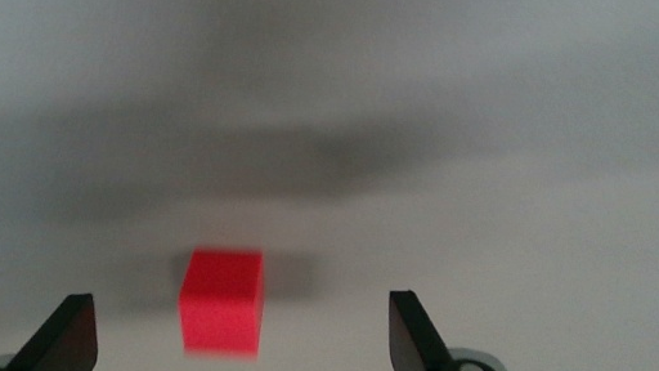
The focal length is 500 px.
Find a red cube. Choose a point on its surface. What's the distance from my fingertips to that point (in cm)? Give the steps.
Where the fingertips would meet: pixel (243, 299), depth ≈ 16.4 cm
Red cube: pixel (223, 299), depth ≈ 19.9 cm
Ahead = object depth − fingertip depth = 19.9 − 16.4 = 3.5 cm
Right of the fingertips ≈ -1.0 cm
Down from the fingertips ≈ 1.3 cm
Straight-line distance = √(ahead² + right² + down²) = √(3.5² + (-1.0)² + 1.3²) = 3.9 cm
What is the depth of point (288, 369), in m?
0.259
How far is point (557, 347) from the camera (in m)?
0.237
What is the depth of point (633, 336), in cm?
23.1
